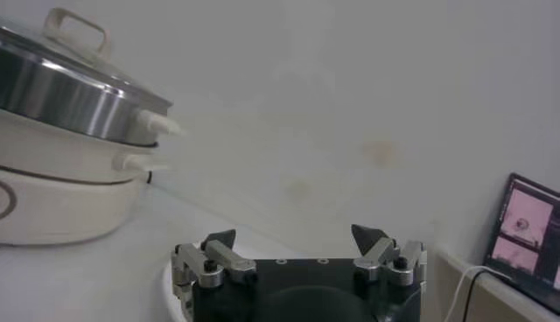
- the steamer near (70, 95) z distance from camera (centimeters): 30.4
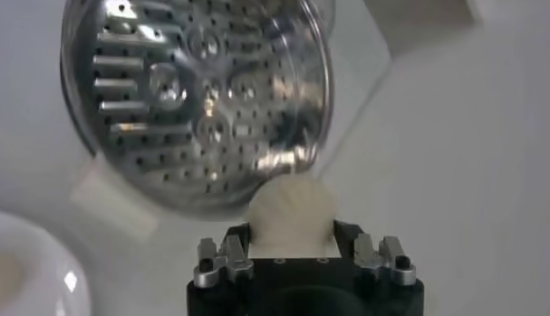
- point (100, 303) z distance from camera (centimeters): 44.0
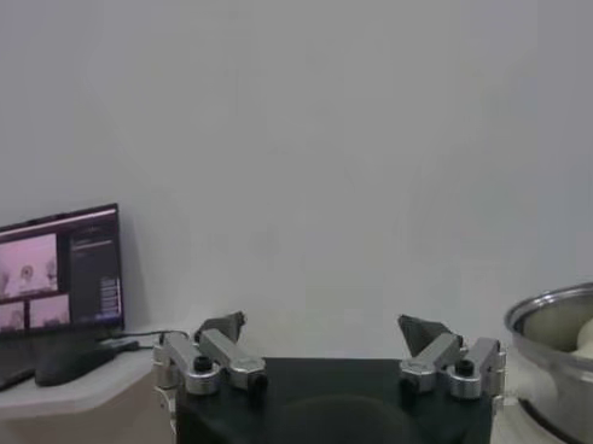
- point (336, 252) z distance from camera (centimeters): 73.1
